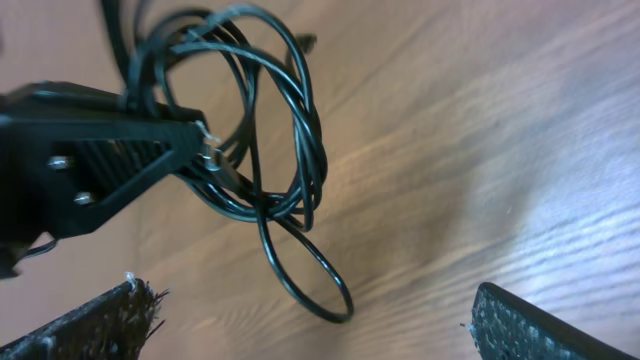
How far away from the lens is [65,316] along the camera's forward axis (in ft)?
0.221

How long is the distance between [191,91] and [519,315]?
876 mm

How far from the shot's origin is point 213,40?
151mm

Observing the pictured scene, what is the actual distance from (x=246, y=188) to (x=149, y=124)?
0.060m

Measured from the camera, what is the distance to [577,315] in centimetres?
25.3

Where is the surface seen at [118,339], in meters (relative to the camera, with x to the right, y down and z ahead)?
(-0.049, 0.040, 0.079)

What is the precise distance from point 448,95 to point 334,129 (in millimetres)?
175

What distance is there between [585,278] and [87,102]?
1.178 ft

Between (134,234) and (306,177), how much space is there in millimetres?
1031

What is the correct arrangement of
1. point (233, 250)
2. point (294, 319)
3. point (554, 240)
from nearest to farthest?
point (554, 240) → point (294, 319) → point (233, 250)

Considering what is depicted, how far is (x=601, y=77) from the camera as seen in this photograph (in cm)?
27.4

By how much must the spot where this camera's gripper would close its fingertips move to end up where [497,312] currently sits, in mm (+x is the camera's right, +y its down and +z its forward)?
(47, 0, -11)

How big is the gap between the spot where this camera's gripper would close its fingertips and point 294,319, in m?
0.409

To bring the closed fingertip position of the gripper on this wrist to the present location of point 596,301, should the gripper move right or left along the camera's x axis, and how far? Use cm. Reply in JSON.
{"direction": "right", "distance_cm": 21.5}

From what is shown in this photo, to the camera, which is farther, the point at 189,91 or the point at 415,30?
the point at 189,91

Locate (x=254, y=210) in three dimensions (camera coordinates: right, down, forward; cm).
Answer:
(-3.6, 1.8, 18.7)

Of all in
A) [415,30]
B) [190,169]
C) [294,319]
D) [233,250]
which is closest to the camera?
[190,169]

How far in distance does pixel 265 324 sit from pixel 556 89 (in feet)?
1.582

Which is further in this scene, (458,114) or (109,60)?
(109,60)

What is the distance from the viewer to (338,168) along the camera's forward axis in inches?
18.43

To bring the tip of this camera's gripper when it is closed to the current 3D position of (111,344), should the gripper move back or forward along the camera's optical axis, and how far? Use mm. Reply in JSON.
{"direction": "back", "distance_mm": 18}

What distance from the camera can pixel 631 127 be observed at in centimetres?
25.4

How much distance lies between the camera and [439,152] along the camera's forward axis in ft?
1.194

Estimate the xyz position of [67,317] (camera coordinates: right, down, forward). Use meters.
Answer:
(-0.052, 0.029, 0.066)

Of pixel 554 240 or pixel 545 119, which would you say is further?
pixel 545 119

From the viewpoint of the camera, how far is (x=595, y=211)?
0.258 m

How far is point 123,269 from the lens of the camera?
94.2 cm
